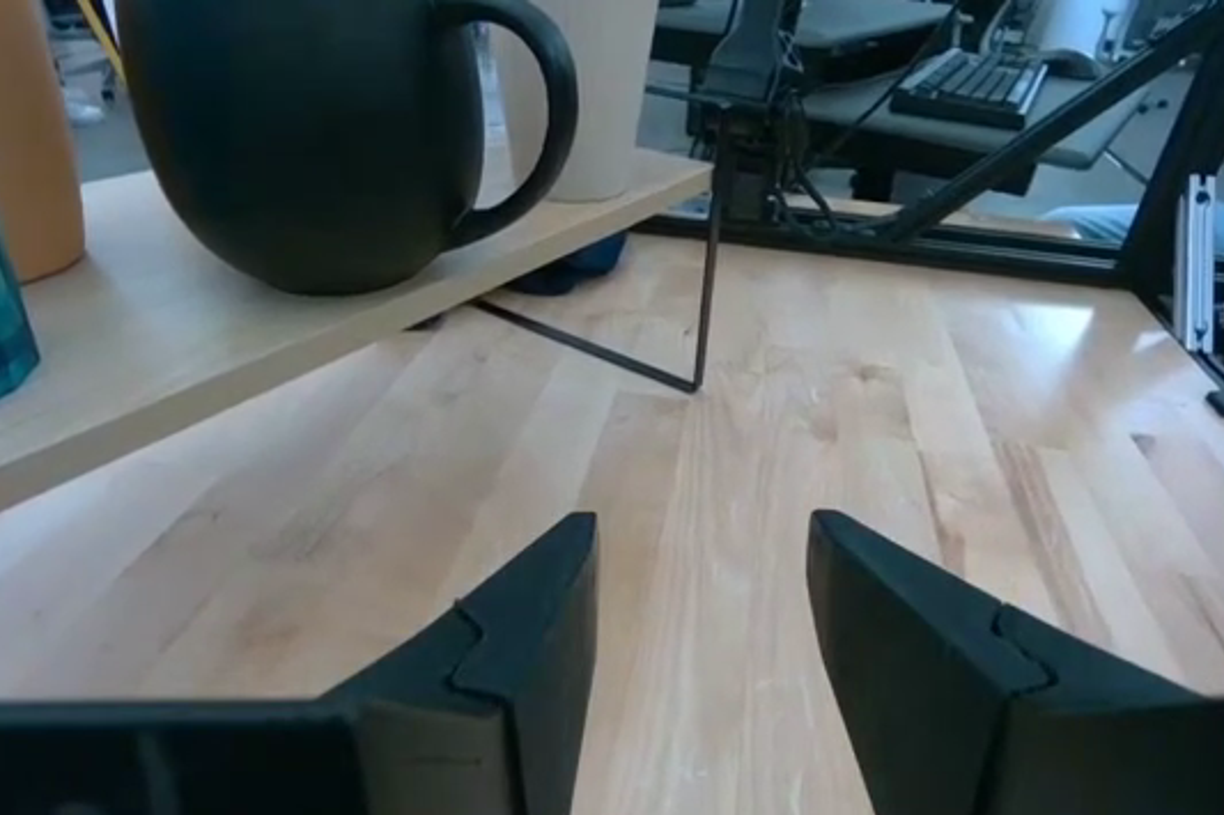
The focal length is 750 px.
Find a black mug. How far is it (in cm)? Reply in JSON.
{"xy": [308, 115], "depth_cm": 19.9}
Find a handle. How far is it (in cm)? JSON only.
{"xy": [545, 44], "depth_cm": 21.3}
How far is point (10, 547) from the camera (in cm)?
35.1
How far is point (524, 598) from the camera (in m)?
0.077
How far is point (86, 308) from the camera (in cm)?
23.6
